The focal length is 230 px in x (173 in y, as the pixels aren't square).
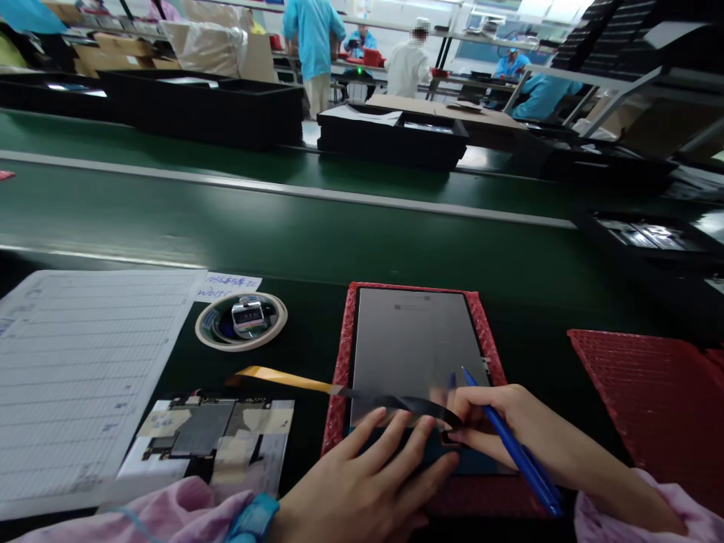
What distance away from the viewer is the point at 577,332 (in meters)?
0.324

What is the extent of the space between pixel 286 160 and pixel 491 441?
43.66 inches

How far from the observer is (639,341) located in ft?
1.066

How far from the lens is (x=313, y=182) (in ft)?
2.961

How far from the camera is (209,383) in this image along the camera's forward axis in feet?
0.800

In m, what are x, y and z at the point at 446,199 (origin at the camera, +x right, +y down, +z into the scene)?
(0.532, -0.602, 1.468)

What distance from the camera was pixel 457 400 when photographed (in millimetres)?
213

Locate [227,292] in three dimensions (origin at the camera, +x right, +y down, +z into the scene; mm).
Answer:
(-190, 40, 337)

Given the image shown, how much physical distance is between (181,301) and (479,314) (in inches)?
16.27

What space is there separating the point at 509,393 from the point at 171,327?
0.380 meters

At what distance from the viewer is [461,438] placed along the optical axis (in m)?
0.205

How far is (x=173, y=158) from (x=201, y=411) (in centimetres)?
99.6

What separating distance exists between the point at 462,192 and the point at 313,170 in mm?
931

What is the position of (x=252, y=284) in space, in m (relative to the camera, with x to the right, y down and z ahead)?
(-0.160, 0.026, 0.348)

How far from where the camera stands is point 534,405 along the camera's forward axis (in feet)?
0.596

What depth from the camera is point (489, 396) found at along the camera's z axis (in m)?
0.199

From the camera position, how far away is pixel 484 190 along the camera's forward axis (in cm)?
132.4
